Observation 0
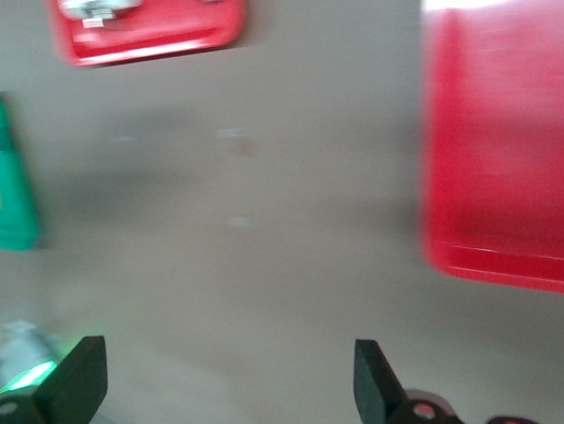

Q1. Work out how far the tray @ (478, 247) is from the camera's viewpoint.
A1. 48.0 cm

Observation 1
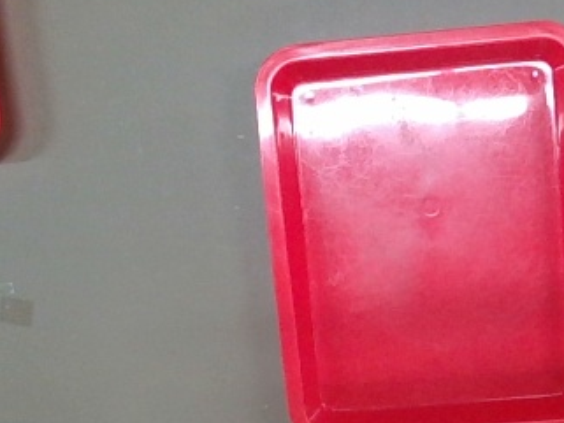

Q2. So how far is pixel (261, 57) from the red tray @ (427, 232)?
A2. 20.2 cm

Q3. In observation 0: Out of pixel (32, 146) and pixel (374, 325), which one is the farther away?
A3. Pixel (32, 146)

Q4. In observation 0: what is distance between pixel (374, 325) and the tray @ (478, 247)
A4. 17.6 cm

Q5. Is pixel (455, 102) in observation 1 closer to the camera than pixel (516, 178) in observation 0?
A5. No

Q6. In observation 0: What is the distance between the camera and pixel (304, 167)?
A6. 54.7 cm

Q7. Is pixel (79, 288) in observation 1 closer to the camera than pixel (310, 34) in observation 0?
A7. No

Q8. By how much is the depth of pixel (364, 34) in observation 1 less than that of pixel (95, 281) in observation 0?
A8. 27.8 cm

